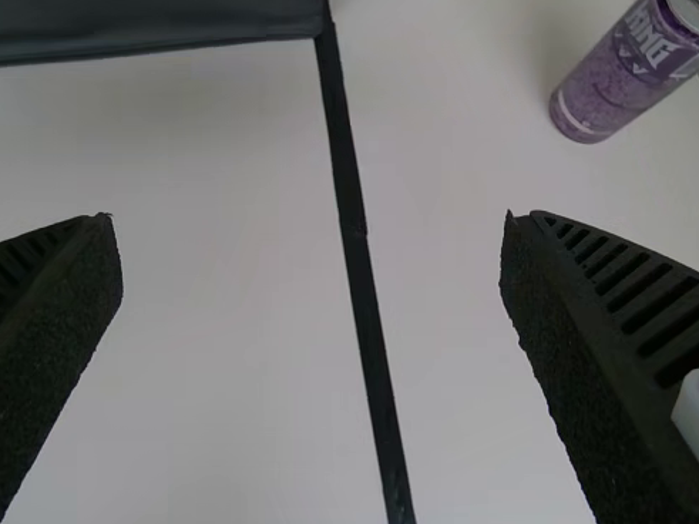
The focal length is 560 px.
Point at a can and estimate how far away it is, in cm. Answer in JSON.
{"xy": [696, 12], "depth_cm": 30.2}
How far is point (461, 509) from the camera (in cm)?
35.9
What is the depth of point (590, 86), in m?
0.387
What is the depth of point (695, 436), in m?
0.061
